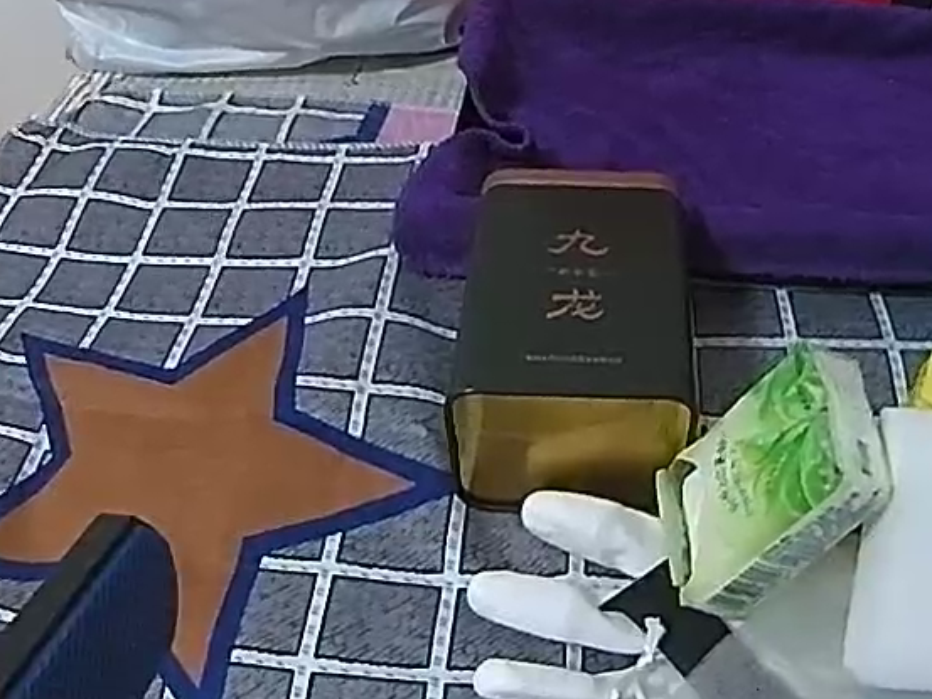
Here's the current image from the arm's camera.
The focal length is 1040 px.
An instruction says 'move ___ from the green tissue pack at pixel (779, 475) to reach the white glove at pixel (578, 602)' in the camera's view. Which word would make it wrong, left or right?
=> right
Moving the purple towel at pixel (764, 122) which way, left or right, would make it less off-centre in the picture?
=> left
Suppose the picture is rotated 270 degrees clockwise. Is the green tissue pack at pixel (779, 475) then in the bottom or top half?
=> top
